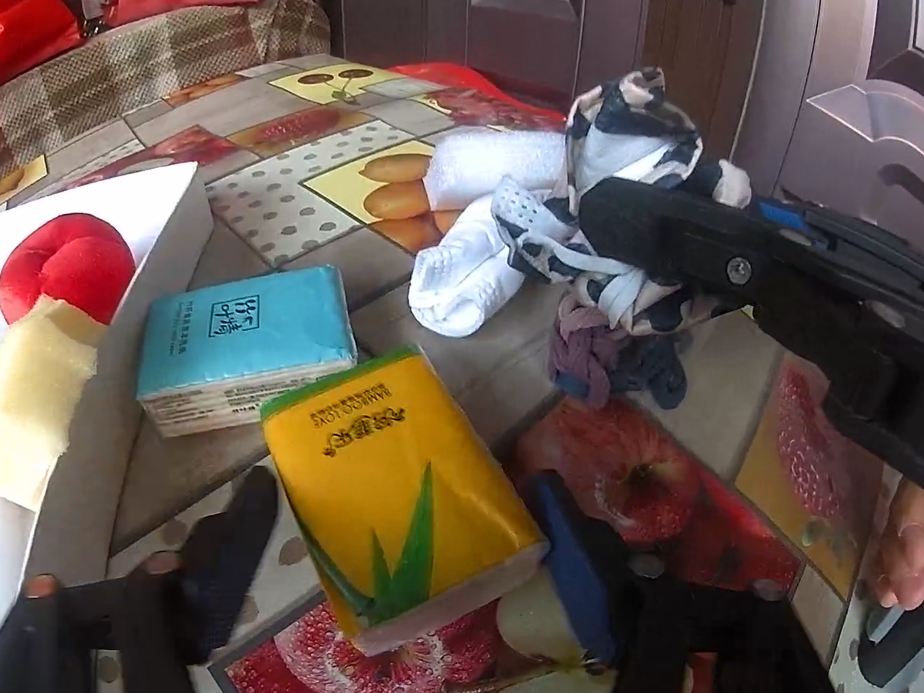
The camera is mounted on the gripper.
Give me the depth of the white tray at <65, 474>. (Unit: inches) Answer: The white tray at <65, 474> sits about 3.7 inches away.
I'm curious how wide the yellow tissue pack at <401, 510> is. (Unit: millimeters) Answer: roughly 48 millimeters
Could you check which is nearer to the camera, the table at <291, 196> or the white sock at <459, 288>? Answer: The closer one is the white sock.
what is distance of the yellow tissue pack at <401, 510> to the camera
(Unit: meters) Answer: 0.095 meters from the camera.
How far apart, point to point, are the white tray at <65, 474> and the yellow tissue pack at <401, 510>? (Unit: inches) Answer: That's roughly 3.6 inches.
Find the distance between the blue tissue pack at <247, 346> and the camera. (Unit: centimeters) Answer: About 13.5 centimeters from the camera.
